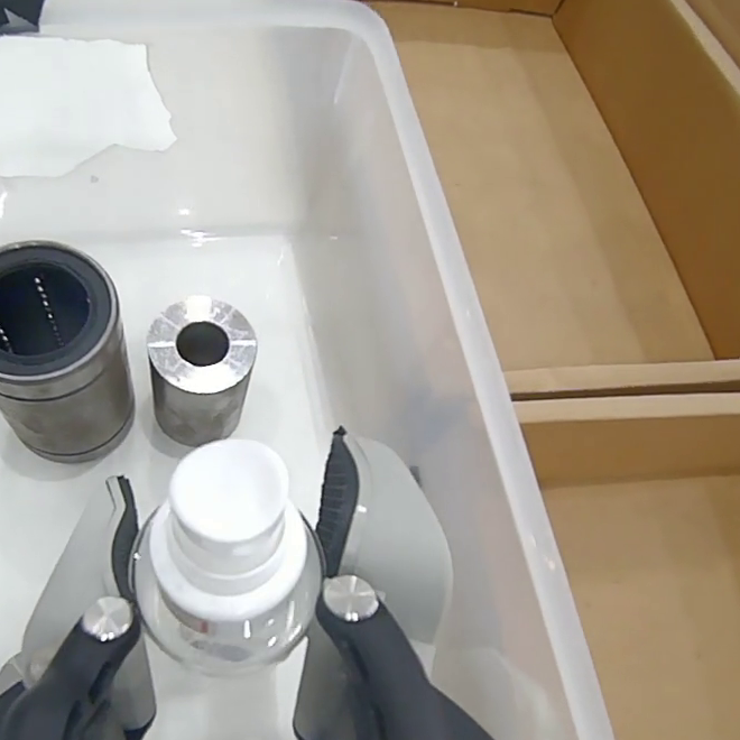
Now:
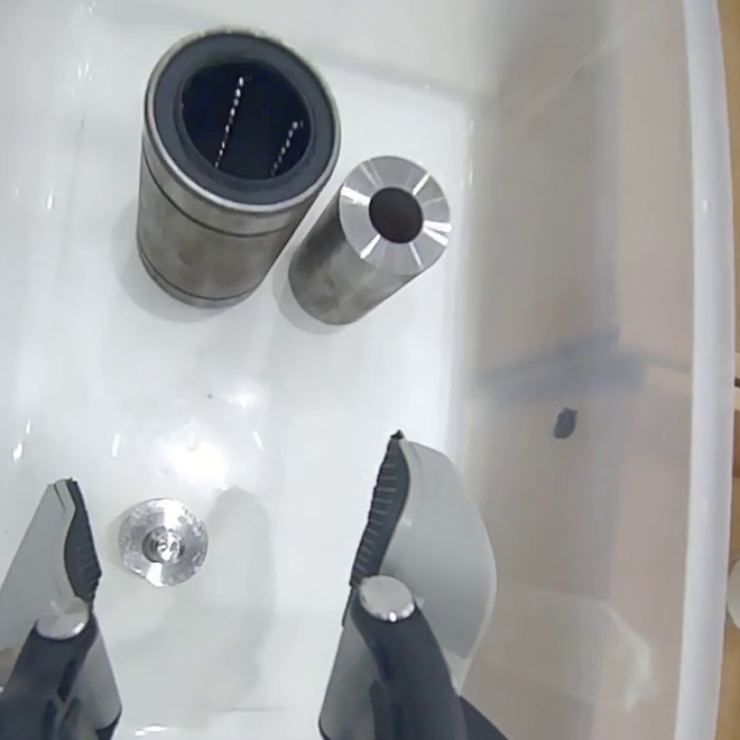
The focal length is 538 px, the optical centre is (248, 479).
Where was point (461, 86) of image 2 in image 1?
[275, 223]
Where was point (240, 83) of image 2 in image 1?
[38, 282]
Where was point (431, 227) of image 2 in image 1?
[236, 344]
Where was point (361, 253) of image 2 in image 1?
[175, 383]
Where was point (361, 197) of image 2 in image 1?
[167, 338]
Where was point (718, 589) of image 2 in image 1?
[580, 606]
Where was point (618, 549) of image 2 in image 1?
[485, 592]
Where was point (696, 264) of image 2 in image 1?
[455, 305]
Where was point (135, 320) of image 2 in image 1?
[19, 492]
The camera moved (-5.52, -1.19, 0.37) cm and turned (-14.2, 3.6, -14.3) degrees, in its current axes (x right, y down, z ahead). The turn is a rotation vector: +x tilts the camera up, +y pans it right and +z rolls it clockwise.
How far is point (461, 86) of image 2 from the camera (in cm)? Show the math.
Match in image 1: (275, 223)
Lens distortion: too large to triangulate
Depth: about 22.1 cm
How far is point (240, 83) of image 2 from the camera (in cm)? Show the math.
Match in image 1: (38, 282)
Lens distortion: too large to triangulate
Depth: about 14.5 cm
